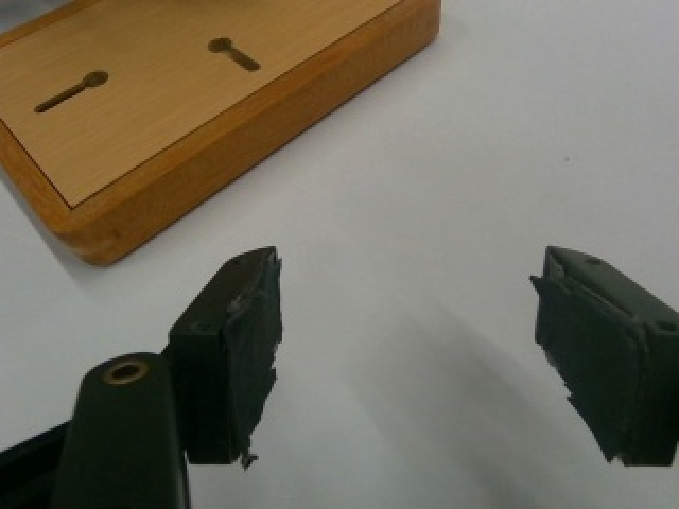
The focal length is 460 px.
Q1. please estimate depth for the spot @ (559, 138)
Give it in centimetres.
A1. 16.5 centimetres

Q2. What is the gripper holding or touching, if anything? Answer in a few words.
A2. Nothing, it's empty

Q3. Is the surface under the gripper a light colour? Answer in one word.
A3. Yes

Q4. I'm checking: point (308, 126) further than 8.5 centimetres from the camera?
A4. Yes

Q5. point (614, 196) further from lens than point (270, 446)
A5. Yes

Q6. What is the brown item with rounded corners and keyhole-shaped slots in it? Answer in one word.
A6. Board

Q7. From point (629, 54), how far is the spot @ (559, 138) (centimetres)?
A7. 6.3 centimetres

